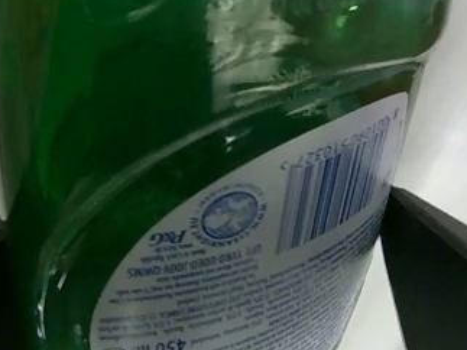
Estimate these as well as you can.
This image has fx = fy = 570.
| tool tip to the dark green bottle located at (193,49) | 7.5 centimetres |
